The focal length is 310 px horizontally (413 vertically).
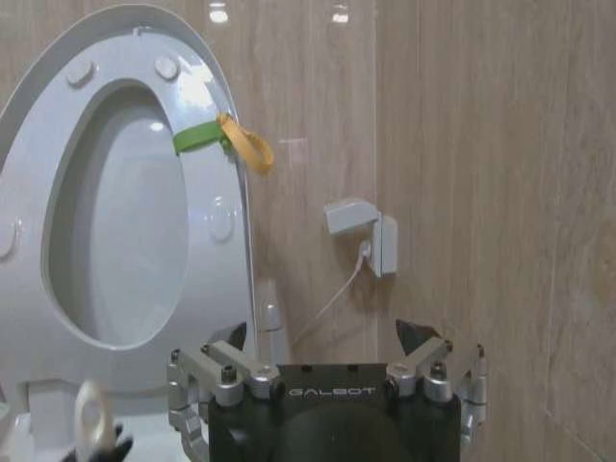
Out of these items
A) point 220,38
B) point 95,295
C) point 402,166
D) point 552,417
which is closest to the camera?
point 552,417

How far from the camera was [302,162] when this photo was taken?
828 mm

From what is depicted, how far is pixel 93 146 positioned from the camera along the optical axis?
497mm

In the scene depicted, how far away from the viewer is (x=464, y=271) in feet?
1.508

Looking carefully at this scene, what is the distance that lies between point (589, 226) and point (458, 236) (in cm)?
20.1

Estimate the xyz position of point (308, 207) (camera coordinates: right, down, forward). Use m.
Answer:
(-0.012, -0.062, 0.838)

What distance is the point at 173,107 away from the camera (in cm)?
47.6

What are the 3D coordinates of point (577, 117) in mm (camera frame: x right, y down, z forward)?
(239, -82, 282)

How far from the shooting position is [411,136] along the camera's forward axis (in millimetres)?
625

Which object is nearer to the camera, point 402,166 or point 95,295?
point 95,295

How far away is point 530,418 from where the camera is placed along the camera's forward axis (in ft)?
1.115

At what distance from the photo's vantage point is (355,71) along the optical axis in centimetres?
82.0

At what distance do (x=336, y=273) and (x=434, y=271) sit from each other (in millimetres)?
345

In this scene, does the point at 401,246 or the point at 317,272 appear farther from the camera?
the point at 317,272

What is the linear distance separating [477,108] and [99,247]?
1.925 feet

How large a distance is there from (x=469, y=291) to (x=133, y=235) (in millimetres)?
519

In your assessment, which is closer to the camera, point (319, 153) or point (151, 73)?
point (151, 73)

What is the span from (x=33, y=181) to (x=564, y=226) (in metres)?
0.669

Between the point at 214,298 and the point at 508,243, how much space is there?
1.241ft

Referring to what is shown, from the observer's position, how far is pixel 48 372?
0.423m

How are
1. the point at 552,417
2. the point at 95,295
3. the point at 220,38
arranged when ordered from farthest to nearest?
the point at 220,38, the point at 95,295, the point at 552,417

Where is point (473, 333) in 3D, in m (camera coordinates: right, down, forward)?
(0.226, 0.101, 0.441)

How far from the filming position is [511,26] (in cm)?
35.7
